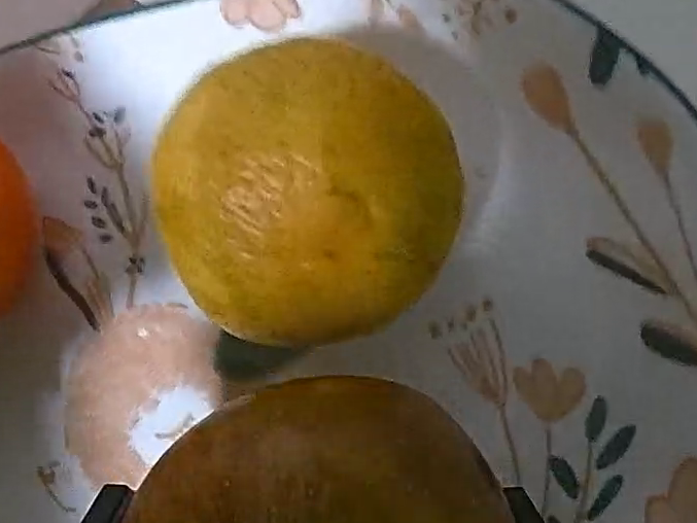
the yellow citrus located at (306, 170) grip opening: 5 centimetres
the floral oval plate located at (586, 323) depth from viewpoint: 13 centimetres
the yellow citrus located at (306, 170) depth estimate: 10 centimetres
